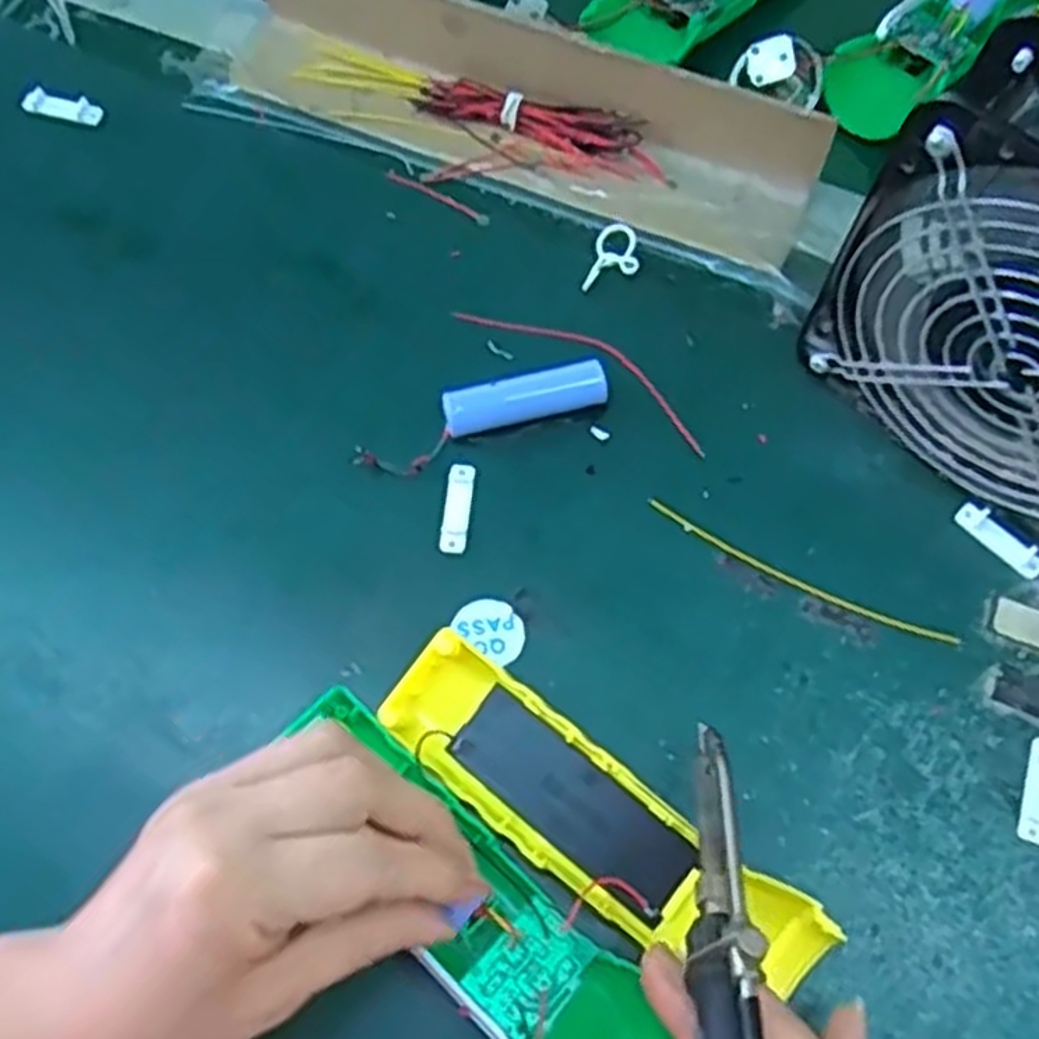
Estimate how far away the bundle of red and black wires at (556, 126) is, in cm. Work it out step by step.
Endpoints: (426, 180), (669, 182)
Actual span ≈ 11.2 cm
Span in the image = √((669 - 426)² + (182 - 180)²) = 243 px
Focal length ≈ 1010 px
Distance = focal length × actual span / span in the image = 1010 × 11.2 / 243 = 46.6 cm
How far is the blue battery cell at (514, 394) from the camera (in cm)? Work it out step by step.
Endpoints: (443, 416), (607, 379)
Actual span ≈ 6.8 cm
Span in the image = √((607 - 443)² + (416 - 379)²) = 168 px
Distance = focal length × actual span / span in the image = 1010 × 6.8 / 168 = 40.9 cm
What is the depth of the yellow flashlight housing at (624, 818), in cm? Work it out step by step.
Endpoints: (399, 679), (803, 982)
Actual span ≈ 17.1 cm
Span in the image = √((803 - 399)² + (982 - 679)²) = 505 px
Distance = focal length × actual span / span in the image = 1010 × 17.1 / 505 = 34.2 cm
